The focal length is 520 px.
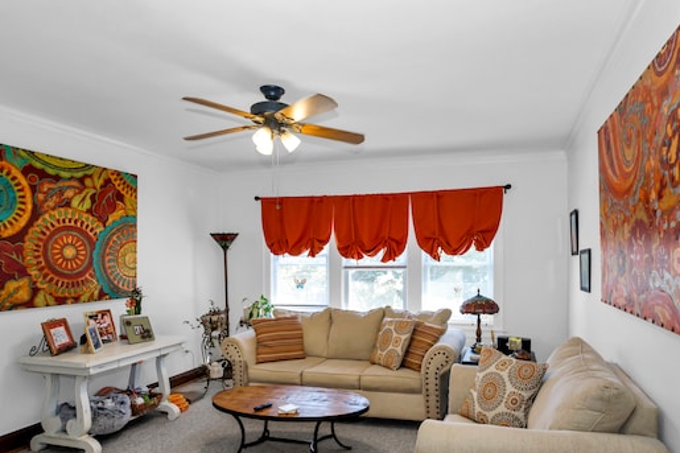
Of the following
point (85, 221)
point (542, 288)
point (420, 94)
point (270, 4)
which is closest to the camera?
point (270, 4)

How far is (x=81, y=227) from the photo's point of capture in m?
4.56

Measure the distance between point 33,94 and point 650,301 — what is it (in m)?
3.90

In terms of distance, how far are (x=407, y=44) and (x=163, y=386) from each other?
3.65 meters

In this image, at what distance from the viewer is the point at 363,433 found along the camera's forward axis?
4.18 metres

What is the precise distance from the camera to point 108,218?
15.9ft

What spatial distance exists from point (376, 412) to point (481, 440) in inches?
95.4

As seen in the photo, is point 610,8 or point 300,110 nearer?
point 610,8

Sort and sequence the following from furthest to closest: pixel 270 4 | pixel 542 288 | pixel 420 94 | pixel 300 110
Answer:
pixel 542 288
pixel 420 94
pixel 300 110
pixel 270 4

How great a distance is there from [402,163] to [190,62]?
3421 mm

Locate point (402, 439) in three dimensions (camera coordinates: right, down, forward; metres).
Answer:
(0.49, 1.68, 4.07)

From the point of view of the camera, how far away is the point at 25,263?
4.04 m

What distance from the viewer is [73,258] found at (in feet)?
14.7

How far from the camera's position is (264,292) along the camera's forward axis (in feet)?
21.4

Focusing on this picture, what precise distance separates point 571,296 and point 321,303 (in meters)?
2.83

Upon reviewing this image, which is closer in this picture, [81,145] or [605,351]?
[605,351]

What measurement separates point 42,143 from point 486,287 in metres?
4.57

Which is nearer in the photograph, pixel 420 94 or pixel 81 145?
pixel 420 94

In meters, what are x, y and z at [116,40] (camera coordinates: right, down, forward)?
(-1.18, -0.98, 2.71)

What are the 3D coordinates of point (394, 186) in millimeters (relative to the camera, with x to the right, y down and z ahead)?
(637, -467, 6080)

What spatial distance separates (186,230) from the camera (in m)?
6.11

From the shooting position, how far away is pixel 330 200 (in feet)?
20.4

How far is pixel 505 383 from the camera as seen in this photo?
282 cm
